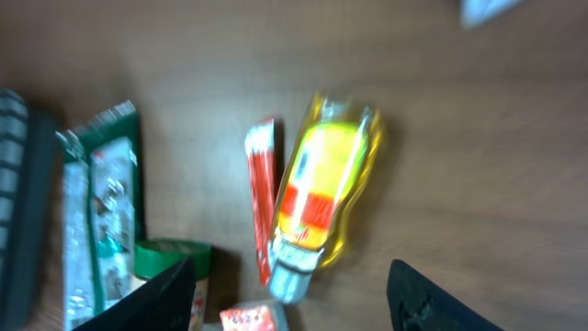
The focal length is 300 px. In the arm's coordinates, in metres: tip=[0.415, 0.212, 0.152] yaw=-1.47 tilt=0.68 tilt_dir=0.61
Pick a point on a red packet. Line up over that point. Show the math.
Red packet: at (260, 136)
Going straight down, the gripper lands at: (365, 235)
Offset right in the image ≈ -0.091 m
Offset up in the image ≈ 0.088 m
Image right, in the arm's axes = (cos(yaw), sin(yaw)) = (cos(-1.47), sin(-1.47)) = (0.101, -0.995)
Image up, in the arm's axes = (-sin(yaw), cos(yaw)) = (0.995, 0.101)
Move = offset right × image right + offset up × image up = -0.091 × (0.101, -0.995) + 0.088 × (0.995, 0.101) = (0.078, 0.099) m
Goal = tip + move = (0.415, 0.212) + (0.078, 0.099) = (0.493, 0.311) m
Distance to move = √(0.078² + 0.099²) = 0.126 m
Lined up before the move (within 0.02 m)? 0.126 ≥ 0.02, so no
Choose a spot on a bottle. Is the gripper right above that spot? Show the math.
Bottle: at (333, 154)
Going straight down, the gripper lands at: (365, 235)
Offset right in the image ≈ -0.014 m
Offset up in the image ≈ 0.060 m
Image right, in the arm's axes = (cos(yaw), sin(yaw)) = (cos(-1.47), sin(-1.47)) = (0.101, -0.995)
Image up, in the arm's axes = (-sin(yaw), cos(yaw)) = (0.995, 0.101)
Move = offset right × image right + offset up × image up = -0.014 × (0.101, -0.995) + 0.060 × (0.995, 0.101) = (0.058, 0.020) m
Goal = tip + move = (0.415, 0.212) + (0.058, 0.020) = (0.473, 0.232) m
Distance to move = √(0.058² + 0.020²) = 0.061 m
Lined up (within 0.02 m)? 0.061 ≥ 0.02, so no
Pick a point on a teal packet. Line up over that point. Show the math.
Teal packet: at (101, 145)
Going straight down, the gripper lands at: (365, 235)
Offset right in the image ≈ -0.311 m
Offset up in the image ≈ 0.097 m
Image right, in the arm's axes = (cos(yaw), sin(yaw)) = (cos(-1.47), sin(-1.47)) = (0.101, -0.995)
Image up, in the arm's axes = (-sin(yaw), cos(yaw)) = (0.995, 0.101)
Move = offset right × image right + offset up × image up = -0.311 × (0.101, -0.995) + 0.097 × (0.995, 0.101) = (0.065, 0.319) m
Goal = tip + move = (0.415, 0.212) + (0.065, 0.319) = (0.480, 0.531) m
Distance to move = √(0.065² + 0.319²) = 0.326 m
Lined up before the move (within 0.02 m)? 0.326 ≥ 0.02, so no
